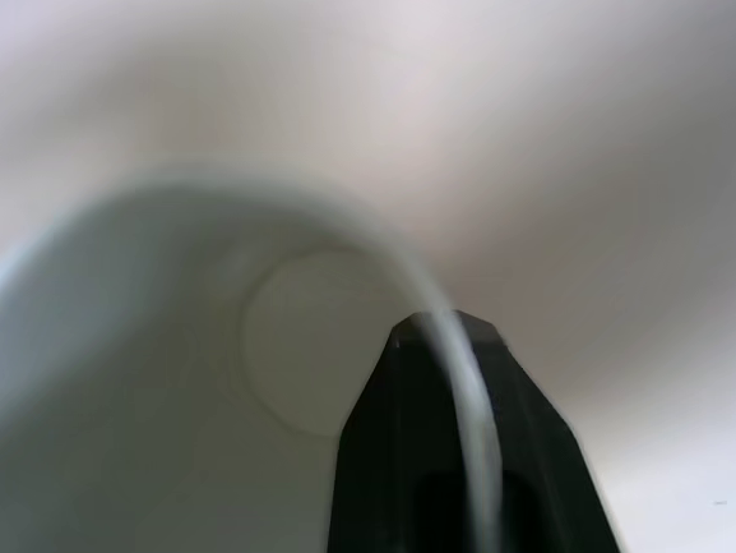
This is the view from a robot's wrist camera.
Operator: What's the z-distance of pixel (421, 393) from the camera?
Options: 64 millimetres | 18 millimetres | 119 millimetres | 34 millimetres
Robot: 64 millimetres
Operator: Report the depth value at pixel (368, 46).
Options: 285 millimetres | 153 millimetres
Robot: 153 millimetres
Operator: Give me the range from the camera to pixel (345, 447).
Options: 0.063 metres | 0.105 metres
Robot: 0.063 metres
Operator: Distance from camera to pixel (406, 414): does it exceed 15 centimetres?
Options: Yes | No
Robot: No
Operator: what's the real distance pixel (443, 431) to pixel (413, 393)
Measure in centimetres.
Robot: 0.6 centimetres
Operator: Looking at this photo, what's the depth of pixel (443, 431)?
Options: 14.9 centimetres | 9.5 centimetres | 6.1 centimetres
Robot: 6.1 centimetres
